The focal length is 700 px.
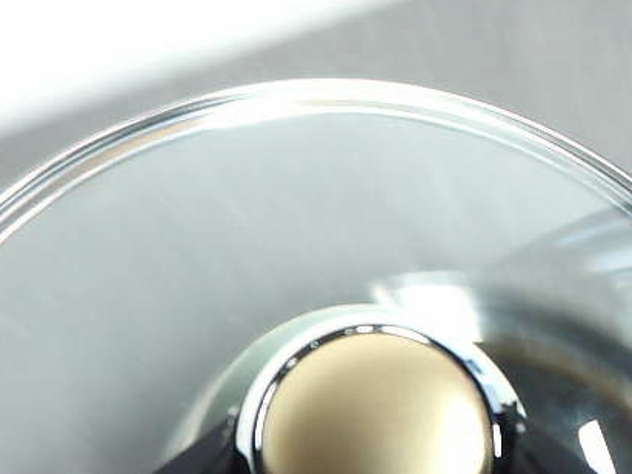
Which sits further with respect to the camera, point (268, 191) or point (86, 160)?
point (268, 191)

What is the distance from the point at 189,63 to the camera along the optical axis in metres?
0.711

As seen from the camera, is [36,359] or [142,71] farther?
[142,71]

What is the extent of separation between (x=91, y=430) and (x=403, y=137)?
0.359 m

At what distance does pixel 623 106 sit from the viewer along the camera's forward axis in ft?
2.128

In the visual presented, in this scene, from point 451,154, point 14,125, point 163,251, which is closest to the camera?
point 163,251

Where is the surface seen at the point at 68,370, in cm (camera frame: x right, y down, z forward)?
(-17.3, 9.4, 50.4)

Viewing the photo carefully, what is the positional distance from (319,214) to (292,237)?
0.032 m

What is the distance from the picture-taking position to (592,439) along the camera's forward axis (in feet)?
0.704

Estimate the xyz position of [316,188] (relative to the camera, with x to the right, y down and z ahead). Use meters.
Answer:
(0.000, -0.041, 0.602)

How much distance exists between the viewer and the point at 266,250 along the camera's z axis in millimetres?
561

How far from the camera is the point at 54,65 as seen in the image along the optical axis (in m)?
0.653

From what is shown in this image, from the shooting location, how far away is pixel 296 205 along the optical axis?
59.0cm

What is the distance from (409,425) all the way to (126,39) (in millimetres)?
631

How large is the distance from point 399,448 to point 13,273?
1.751ft

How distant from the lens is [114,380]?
0.494 metres

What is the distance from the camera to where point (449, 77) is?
70.0cm

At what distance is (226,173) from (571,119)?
320 millimetres

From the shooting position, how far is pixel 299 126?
0.664m

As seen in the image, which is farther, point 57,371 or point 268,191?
point 268,191

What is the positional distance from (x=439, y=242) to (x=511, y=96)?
212 millimetres

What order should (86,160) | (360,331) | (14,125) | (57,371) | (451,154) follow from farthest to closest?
(14,125) > (451,154) > (57,371) > (86,160) > (360,331)

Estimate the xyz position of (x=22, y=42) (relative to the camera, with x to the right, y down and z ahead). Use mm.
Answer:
(-246, -163, 629)
